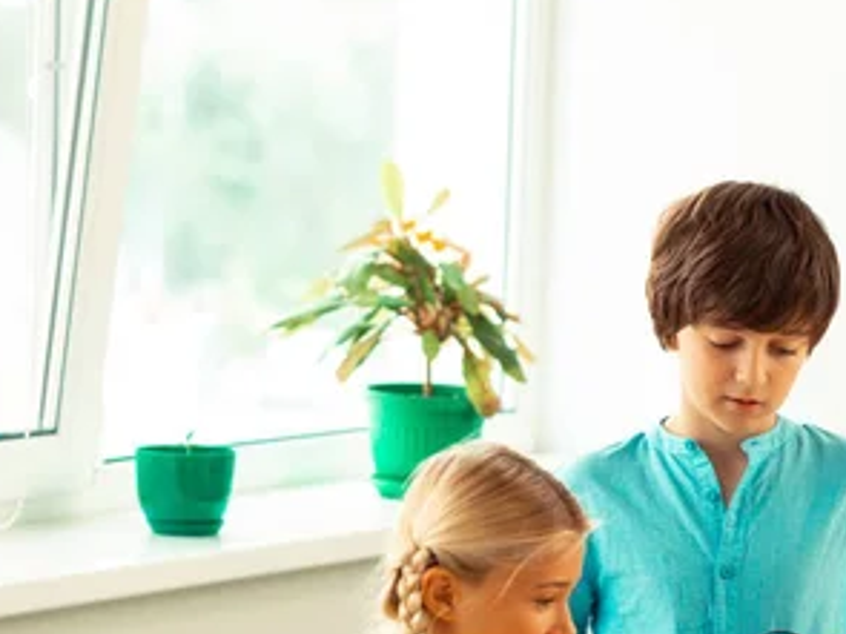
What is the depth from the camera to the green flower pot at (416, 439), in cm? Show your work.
Opposite edges: (398, 382), (398, 500)
Physical size parallel to the image plane ≈ 18.9 cm
Size in pixels = 500 - 382 = 118 px
Focal length ≈ 2440 px
Depth = focal length * physical size / size in pixels = 2440 * 18.9 / 118 = 390.8 cm
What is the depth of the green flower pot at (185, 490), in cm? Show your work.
Opposite edges: (135, 488), (233, 488)
Physical size parallel to the image plane ≈ 14.0 cm
Size in pixels = 233 - 135 = 98 px
Depth = focal length * physical size / size in pixels = 2440 * 14.0 / 98 = 348.6 cm
